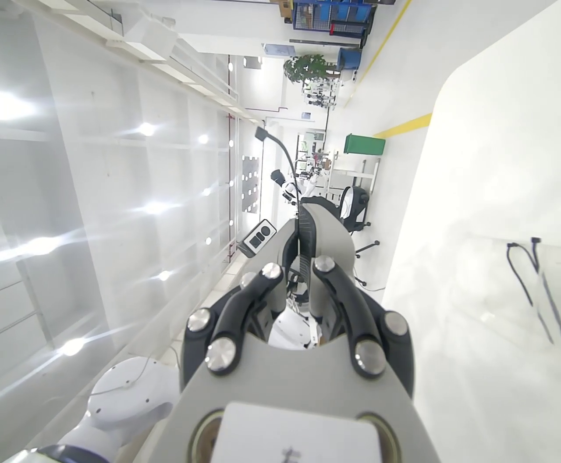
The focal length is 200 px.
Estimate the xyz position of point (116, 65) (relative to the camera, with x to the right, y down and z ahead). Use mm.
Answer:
(-3449, -2875, 3730)

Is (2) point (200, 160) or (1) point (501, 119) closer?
(1) point (501, 119)

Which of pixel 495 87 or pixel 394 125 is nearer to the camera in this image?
pixel 495 87

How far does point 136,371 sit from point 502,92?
30.75 inches

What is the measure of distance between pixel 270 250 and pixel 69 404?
5722 mm

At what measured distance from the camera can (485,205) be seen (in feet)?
0.845

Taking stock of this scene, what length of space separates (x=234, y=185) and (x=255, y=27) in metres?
4.438

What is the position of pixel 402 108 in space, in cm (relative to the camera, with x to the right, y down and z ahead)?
(113.7, -117.4, 212.0)

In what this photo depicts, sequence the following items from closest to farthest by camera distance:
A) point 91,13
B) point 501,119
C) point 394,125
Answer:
point 501,119
point 394,125
point 91,13

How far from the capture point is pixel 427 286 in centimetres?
34.6

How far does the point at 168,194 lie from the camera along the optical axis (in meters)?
4.817

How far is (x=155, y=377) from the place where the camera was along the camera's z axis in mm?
394

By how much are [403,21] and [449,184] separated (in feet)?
10.832

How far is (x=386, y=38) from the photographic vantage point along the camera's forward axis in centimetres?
293.7

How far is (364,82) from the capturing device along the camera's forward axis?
12.661 feet

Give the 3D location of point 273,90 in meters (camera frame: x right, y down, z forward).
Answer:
(-0.803, -4.285, 6.601)

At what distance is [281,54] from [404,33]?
339.4cm

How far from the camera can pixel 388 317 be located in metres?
0.071

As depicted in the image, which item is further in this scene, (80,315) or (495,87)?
(80,315)

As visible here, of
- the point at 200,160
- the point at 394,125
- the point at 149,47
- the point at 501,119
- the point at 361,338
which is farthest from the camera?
the point at 200,160

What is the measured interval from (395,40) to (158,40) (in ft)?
14.512

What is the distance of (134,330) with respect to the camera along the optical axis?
421.5cm

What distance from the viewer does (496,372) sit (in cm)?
21.5
